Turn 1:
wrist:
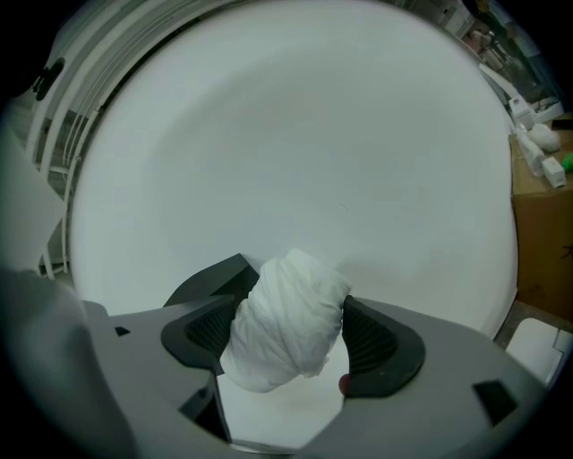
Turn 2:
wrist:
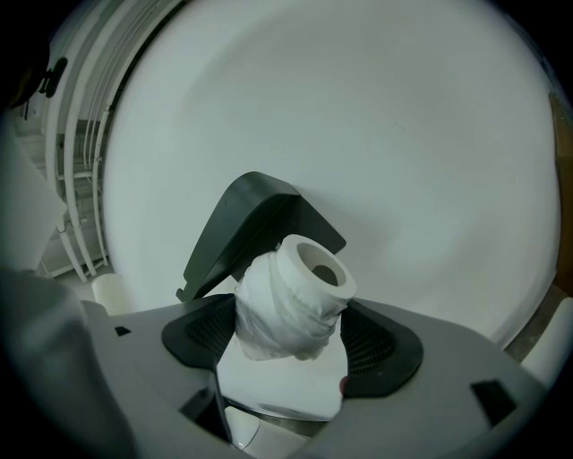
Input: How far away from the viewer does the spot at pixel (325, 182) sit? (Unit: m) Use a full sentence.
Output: The camera sees the spot at pixel (325, 182) at a depth of 0.139 metres.
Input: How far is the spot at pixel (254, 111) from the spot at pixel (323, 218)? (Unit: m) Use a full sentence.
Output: The distance of the spot at pixel (254, 111) from the spot at pixel (323, 218) is about 0.156 metres.
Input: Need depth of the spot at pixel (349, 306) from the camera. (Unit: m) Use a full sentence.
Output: The range from the camera to the spot at pixel (349, 306) is 0.067 metres.
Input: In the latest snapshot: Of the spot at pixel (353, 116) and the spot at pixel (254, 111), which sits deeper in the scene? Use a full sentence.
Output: Between the spot at pixel (353, 116) and the spot at pixel (254, 111), the object deeper in the scene is the spot at pixel (254, 111).
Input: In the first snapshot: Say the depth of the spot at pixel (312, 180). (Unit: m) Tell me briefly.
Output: The spot at pixel (312, 180) sits 0.157 metres from the camera.
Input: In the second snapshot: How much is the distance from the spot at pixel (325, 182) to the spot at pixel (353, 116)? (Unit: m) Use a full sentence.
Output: The straight-line distance between the spot at pixel (325, 182) and the spot at pixel (353, 116) is 0.081 metres.
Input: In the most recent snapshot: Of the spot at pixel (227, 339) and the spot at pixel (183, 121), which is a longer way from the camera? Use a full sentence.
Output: In terms of distance to the camera, between the spot at pixel (227, 339) and the spot at pixel (183, 121) the larger belongs to the spot at pixel (183, 121).
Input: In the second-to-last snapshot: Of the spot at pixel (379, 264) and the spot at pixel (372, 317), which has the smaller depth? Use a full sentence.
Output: Looking at the spot at pixel (379, 264) and the spot at pixel (372, 317), what sits nearer the lens is the spot at pixel (372, 317).
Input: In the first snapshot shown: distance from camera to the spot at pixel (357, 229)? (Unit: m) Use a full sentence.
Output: Relative to the camera, the spot at pixel (357, 229) sits at a depth of 0.158 metres.
